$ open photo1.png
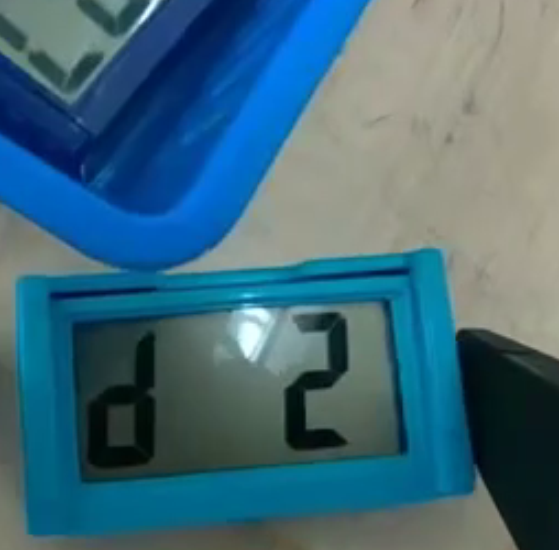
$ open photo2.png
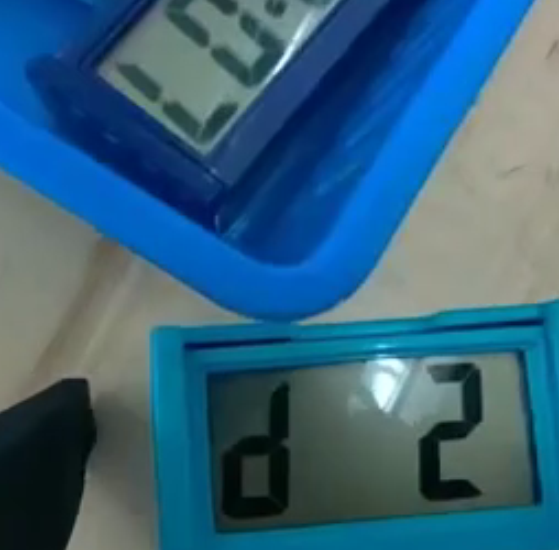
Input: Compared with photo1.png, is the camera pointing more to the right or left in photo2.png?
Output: left
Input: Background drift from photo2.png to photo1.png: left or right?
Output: left
